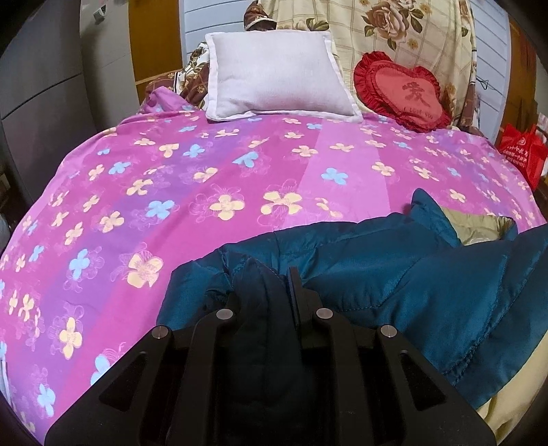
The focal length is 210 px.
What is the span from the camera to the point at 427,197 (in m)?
0.186

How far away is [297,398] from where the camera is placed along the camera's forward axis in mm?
56

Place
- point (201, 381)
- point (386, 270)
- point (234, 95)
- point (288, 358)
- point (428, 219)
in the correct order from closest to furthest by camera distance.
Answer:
point (201, 381) < point (288, 358) < point (386, 270) < point (428, 219) < point (234, 95)

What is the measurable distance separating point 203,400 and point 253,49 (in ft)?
2.190

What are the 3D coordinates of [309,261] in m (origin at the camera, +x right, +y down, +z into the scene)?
(0.027, 0.025, 0.145)

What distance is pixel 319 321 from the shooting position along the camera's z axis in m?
0.075

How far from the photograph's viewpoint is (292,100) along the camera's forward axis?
460mm

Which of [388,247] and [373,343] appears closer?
[373,343]

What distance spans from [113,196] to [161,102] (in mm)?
432

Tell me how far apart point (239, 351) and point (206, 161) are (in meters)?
0.279

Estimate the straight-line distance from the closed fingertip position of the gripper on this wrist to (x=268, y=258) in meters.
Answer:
0.016

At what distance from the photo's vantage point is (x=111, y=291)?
14.4 cm

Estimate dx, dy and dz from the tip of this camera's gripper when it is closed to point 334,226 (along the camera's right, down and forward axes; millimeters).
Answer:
(52, -34, 37)

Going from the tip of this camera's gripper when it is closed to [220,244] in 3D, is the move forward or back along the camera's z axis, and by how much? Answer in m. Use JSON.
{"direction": "forward", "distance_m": 0.054}

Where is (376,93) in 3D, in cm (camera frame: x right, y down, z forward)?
(38.1, -47.4, 58.8)

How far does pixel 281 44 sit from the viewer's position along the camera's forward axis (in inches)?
17.45

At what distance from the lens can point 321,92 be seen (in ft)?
1.526

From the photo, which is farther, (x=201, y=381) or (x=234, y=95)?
(x=234, y=95)

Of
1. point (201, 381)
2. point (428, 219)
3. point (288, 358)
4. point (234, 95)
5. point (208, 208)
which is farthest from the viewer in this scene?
point (234, 95)

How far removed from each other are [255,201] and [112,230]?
17.5cm

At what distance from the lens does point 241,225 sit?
0.202 metres

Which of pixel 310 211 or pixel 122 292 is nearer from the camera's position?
pixel 122 292

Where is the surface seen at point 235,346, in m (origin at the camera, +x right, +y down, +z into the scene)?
(-0.014, 0.048, 0.073)

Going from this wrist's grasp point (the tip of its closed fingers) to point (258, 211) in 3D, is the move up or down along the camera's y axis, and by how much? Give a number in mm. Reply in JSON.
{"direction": "up", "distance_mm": 49}

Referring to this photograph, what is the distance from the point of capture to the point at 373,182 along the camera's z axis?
258 mm

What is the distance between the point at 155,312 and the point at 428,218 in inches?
10.21

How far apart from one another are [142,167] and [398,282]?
1.225 feet
